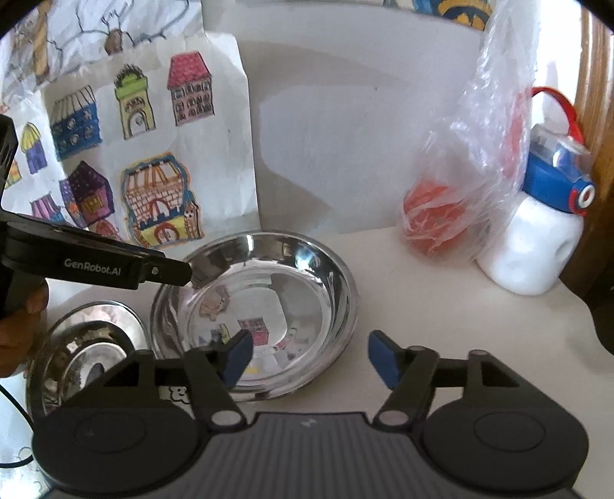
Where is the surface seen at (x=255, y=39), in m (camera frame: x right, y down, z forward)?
(-0.043, -0.179, 0.168)

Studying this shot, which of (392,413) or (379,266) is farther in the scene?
(379,266)

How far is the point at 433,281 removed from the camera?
0.829ft

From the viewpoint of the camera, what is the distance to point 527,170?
17.0 centimetres

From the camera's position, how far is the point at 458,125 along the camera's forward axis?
0.190 meters

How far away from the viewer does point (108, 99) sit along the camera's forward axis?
16.5 centimetres

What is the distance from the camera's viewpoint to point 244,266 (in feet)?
0.821

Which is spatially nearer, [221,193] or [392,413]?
[392,413]

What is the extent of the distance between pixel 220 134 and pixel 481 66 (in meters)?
0.229

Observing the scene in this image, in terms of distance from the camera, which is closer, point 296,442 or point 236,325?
point 296,442

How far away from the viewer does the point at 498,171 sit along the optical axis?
173 mm

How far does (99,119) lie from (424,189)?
0.308 meters

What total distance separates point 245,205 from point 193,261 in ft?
0.233

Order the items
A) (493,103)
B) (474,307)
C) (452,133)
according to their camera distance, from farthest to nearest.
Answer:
(474,307)
(452,133)
(493,103)

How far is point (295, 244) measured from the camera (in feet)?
0.832

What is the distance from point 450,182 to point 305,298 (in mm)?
158

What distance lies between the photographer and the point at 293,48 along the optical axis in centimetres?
18.0

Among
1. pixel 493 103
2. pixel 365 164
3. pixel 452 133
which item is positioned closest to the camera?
pixel 493 103

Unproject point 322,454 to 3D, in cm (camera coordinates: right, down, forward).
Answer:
(0.2, 3.5, 4.5)

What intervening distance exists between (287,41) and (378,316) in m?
0.240

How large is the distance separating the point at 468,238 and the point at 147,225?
0.312m

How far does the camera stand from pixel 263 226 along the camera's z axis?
0.935ft

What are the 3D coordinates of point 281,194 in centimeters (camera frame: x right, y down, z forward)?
(-2.8, -7.1, 27.0)
